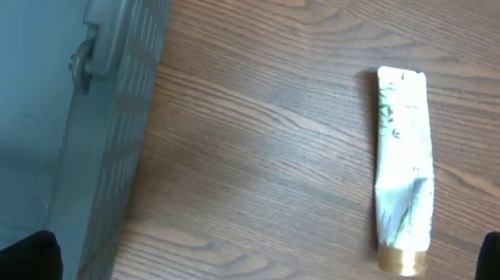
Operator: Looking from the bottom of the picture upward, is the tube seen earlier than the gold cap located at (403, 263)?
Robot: no
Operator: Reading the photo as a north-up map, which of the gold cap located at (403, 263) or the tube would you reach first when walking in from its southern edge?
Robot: the gold cap
